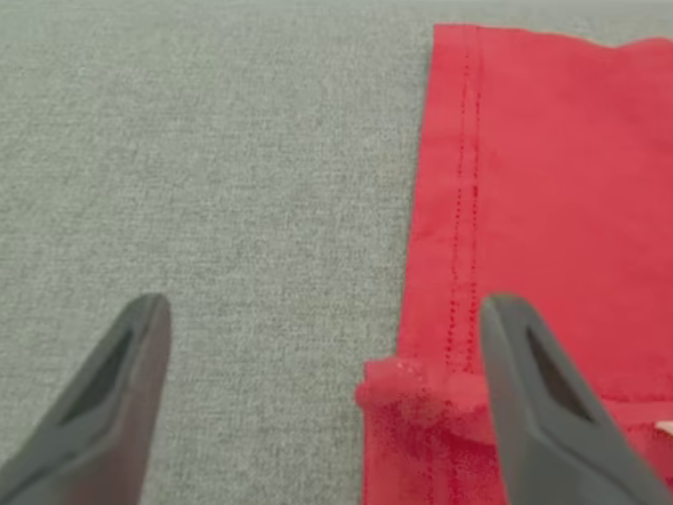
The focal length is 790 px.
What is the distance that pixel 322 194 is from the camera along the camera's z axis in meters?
0.221

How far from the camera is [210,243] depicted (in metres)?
0.208

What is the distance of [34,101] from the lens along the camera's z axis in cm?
26.2

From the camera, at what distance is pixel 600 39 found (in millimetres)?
291

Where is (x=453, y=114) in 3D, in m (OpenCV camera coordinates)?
(0.036, -0.043, 0.241)

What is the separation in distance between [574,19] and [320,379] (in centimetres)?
20.5

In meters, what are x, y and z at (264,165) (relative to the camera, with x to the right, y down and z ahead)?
(-0.022, -0.026, 0.231)

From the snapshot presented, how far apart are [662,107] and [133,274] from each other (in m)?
0.166

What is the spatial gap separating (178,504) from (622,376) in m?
0.098

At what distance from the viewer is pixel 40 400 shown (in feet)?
0.575

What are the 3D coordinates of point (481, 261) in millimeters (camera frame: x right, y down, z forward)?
(36, 2, 198)

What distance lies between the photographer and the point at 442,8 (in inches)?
12.63

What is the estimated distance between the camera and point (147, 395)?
0.304 ft

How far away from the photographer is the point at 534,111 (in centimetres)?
24.2

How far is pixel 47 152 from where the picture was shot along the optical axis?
241 mm
